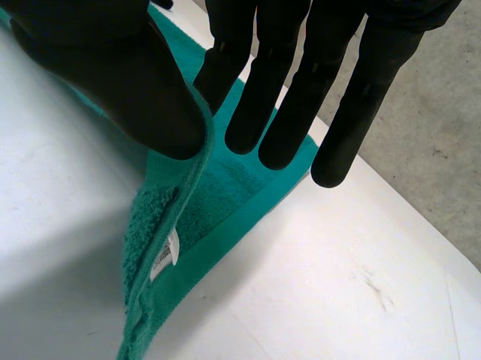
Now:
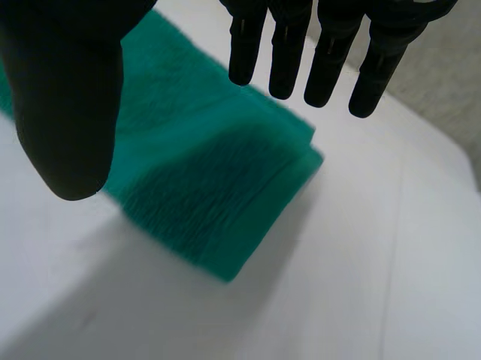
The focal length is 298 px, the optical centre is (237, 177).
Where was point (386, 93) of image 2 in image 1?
[414, 209]
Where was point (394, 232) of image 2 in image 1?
out of view
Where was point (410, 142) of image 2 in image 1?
[445, 270]
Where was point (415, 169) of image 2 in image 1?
[457, 306]
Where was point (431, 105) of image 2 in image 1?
[454, 228]
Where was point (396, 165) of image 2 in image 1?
[443, 301]
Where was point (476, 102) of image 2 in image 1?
out of view
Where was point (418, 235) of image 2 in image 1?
out of view
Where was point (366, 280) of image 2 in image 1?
out of view
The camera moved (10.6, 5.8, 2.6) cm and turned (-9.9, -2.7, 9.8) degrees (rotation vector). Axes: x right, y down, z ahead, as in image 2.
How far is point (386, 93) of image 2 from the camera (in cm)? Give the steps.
In image 1: (414, 209)
Lens distortion: small
Without the rotation = (414, 209) rotated by (9.9, 2.7, -9.8) degrees = (433, 125)
Shift in x = 433 − 386 = 47 px
Pixels from centre = 433 − 237 = 196 px
Depth = (focal length × move right − pixels from centre × move ahead) ÷ shift = (298 × 10.6 − 196 × 2.6) ÷ 47 = (3158.8 − 509.6) ÷ 47 = 2649.2 ÷ 47 = 56.4 cm
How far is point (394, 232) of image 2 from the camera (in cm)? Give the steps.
In image 1: out of view, so can't triangulate
Depth by eye ≈ 25.2 cm
